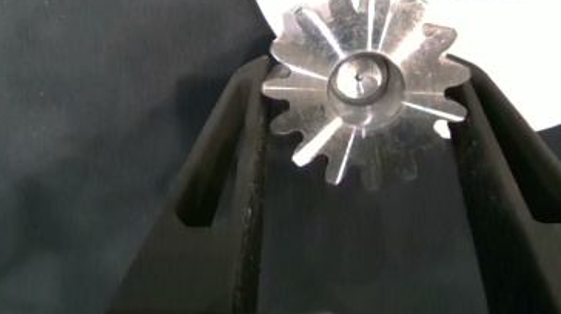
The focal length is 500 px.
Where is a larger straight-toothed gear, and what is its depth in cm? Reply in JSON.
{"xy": [366, 73], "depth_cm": 10.1}
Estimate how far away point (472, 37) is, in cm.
14.4
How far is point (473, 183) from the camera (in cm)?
9.5
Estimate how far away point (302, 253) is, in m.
0.179
